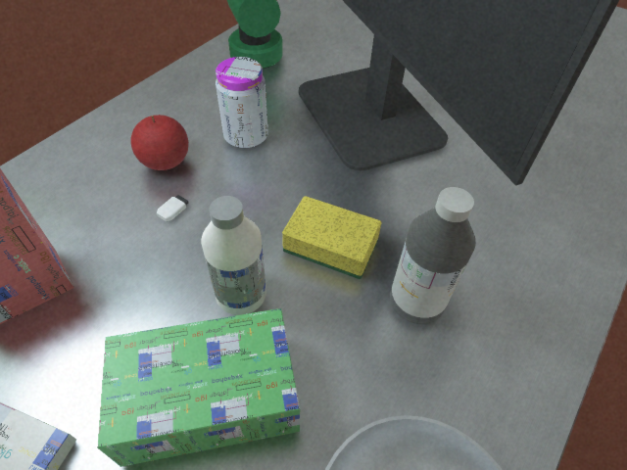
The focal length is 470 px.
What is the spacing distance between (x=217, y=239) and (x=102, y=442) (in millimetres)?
191

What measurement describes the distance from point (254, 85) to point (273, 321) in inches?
12.91

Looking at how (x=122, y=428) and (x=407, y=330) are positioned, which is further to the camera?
(x=407, y=330)

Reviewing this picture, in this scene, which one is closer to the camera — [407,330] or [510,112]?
[510,112]

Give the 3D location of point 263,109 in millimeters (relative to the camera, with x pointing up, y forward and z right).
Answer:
(175, 656, -70)

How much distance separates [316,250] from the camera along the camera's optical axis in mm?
548

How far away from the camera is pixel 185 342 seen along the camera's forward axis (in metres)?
0.433

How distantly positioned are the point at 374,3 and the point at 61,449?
0.620m

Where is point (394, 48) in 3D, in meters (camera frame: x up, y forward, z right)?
(0.242, 0.615, 0.105)

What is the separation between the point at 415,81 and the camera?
2.658ft

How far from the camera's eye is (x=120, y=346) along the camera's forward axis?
1.406 ft

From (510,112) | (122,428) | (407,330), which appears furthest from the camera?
(407,330)

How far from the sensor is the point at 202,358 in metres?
0.424

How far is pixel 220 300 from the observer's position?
51.0 centimetres

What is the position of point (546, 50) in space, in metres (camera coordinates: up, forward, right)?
(0.153, 0.396, 0.193)

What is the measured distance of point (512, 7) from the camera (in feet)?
1.361

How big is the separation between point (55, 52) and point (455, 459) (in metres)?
2.127

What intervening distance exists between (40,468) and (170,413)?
0.128 metres

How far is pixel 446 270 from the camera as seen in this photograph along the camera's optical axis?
0.441m

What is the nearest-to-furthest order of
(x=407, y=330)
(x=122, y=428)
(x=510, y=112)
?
(x=122, y=428) < (x=510, y=112) < (x=407, y=330)

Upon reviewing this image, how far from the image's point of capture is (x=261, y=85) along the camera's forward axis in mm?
631

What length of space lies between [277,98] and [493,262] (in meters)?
0.424

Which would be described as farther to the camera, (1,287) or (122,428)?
(1,287)
